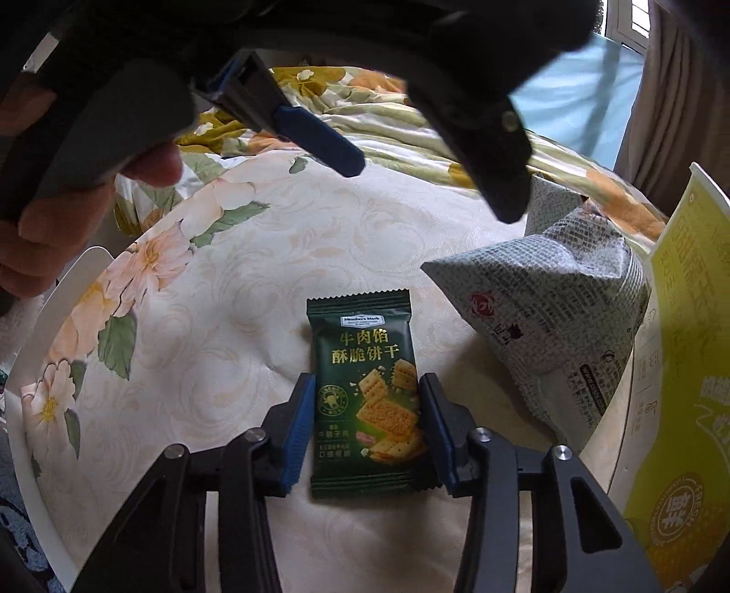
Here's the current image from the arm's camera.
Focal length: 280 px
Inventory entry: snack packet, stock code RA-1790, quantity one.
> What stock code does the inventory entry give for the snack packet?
The stock code for the snack packet is RA-1790.
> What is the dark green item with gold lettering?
A packet of crackers
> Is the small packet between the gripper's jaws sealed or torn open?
Sealed
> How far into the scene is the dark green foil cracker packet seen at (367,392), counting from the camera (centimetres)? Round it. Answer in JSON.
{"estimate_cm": 10}
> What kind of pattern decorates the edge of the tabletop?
Floral
